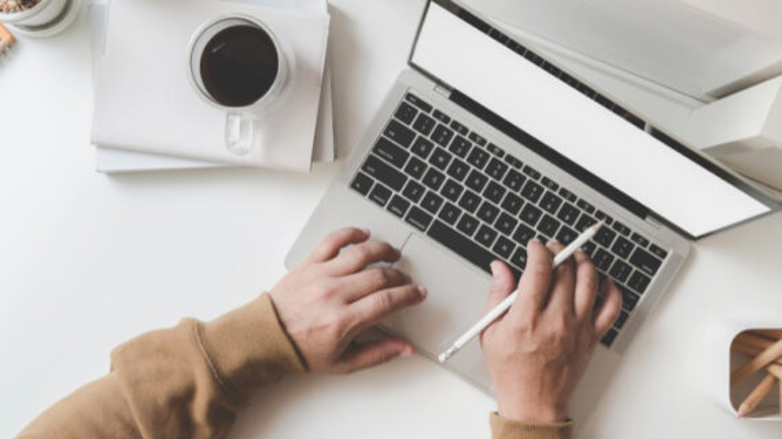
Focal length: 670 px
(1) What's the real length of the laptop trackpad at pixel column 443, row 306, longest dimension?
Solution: about 14.6 centimetres
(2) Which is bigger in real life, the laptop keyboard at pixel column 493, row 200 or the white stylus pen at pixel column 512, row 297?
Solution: the laptop keyboard
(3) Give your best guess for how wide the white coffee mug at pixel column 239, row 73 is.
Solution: about 8.5 centimetres
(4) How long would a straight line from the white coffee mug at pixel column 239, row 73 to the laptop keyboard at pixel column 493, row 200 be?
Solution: about 24.5 centimetres
